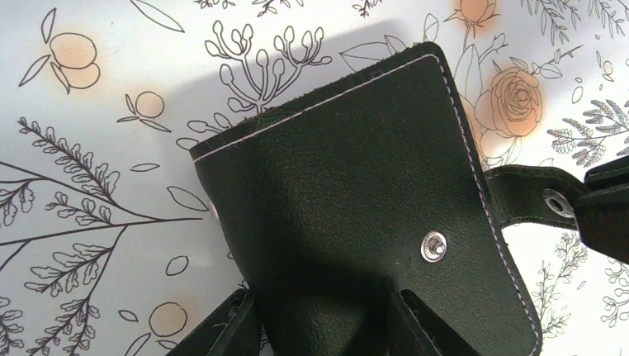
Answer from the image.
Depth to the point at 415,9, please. The depth is 11.9 centimetres.
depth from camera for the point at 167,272 9.2 centimetres or so.
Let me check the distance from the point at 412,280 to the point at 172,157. approx 7.2 centimetres
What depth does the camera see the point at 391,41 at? Around 11.5 centimetres.
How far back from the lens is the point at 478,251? The depth is 10.4 centimetres.
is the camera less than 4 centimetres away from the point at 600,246 no
